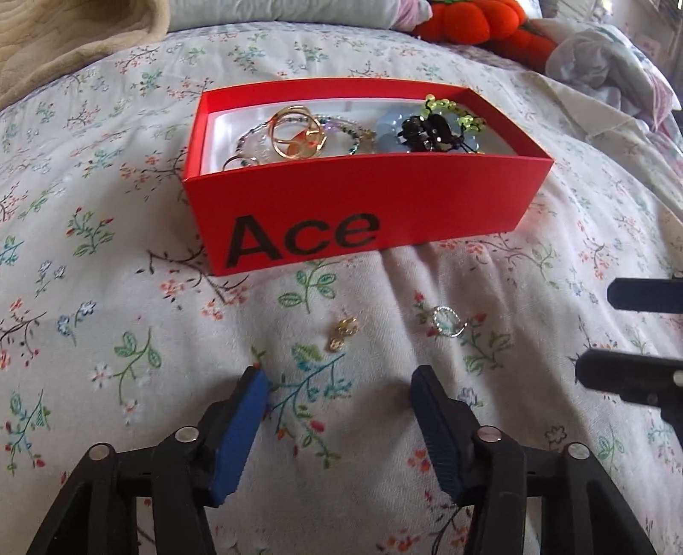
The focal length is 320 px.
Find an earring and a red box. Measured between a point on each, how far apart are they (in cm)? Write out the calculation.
Earring: at (347, 326), depth ≈ 13.2 cm
Red box: at (269, 214), depth ≈ 12.0 cm
Difference across the image ≈ 5.5 cm
Depth difference = 13.2 - 12.0 = 1.2 cm
Straight-line distance = √(difference across the image² + depth difference²) = √(5.5² + 1.2²) = 5.6 cm
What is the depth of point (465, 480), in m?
0.064
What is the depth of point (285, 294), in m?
0.137
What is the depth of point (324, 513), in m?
0.085
